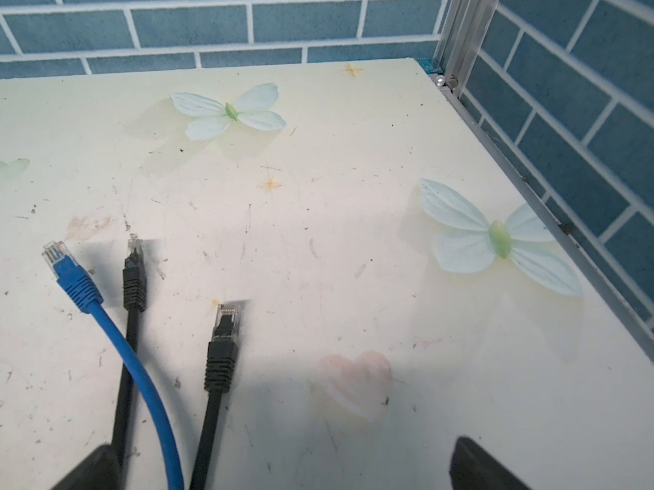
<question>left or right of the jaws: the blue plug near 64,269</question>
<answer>left</answer>
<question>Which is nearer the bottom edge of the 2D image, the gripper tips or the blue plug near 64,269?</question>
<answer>the gripper tips</answer>
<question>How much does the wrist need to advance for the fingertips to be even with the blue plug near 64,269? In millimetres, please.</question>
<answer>97 millimetres</answer>
